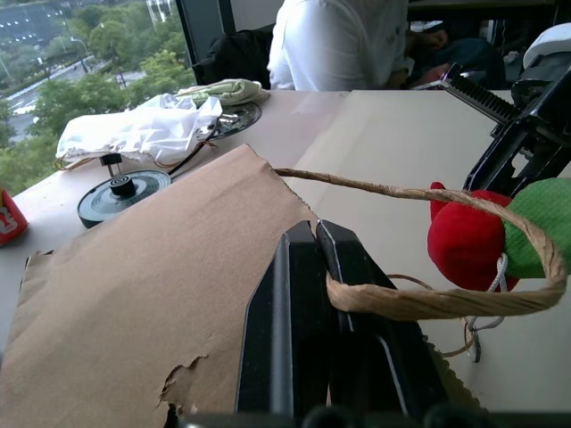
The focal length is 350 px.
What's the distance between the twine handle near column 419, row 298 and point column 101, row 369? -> About 100 millimeters
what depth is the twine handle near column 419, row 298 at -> About 59 millimeters
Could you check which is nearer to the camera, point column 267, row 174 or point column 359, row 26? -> Point column 267, row 174
